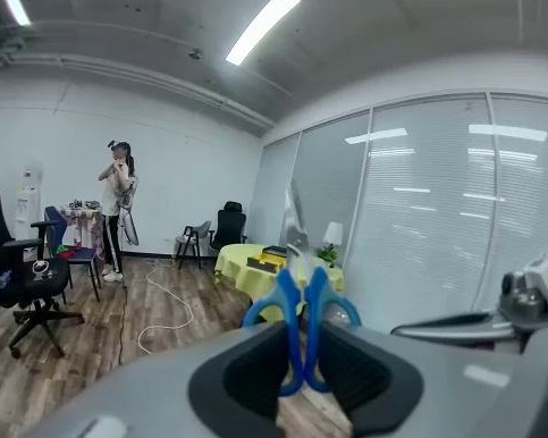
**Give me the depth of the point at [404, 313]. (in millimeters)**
947 mm

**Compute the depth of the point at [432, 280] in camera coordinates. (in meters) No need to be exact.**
0.84 m

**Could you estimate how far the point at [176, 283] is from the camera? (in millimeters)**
2003 mm

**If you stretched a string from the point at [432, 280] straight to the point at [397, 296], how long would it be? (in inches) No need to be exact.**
12 in

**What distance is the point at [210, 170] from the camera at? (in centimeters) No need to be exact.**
308 cm

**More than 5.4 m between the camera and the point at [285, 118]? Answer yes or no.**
no

